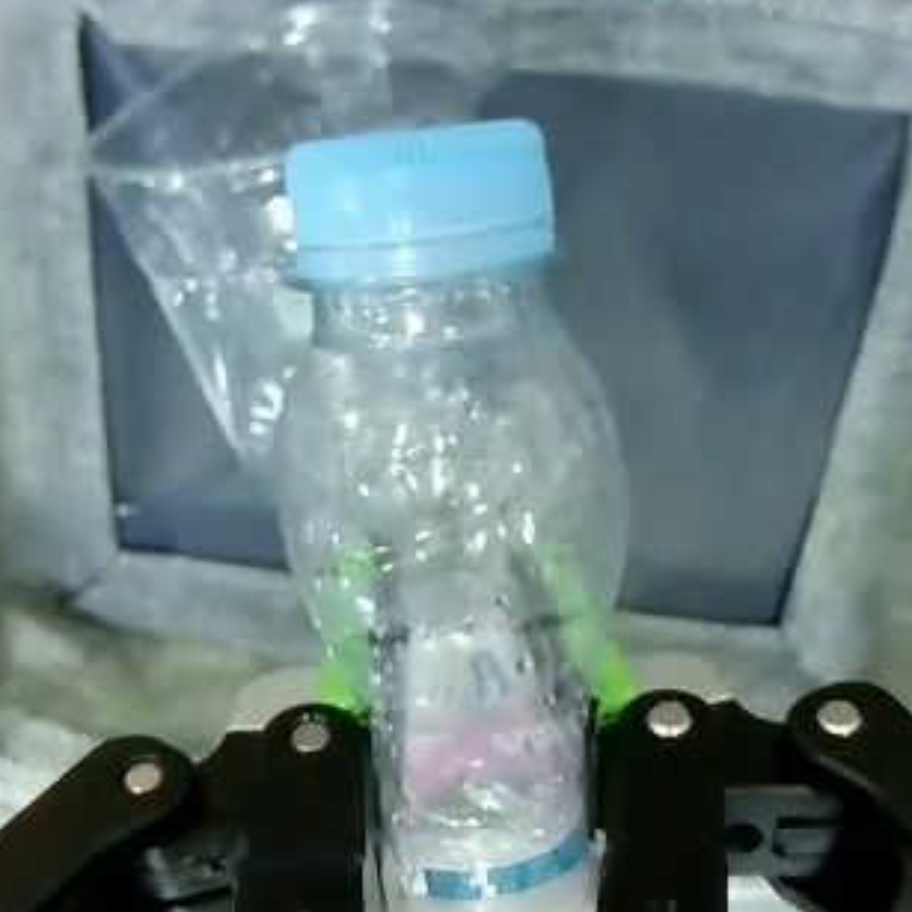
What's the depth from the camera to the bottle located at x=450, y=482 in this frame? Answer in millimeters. Looks like 106 mm.
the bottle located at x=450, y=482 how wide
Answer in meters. Just about 0.036 m.
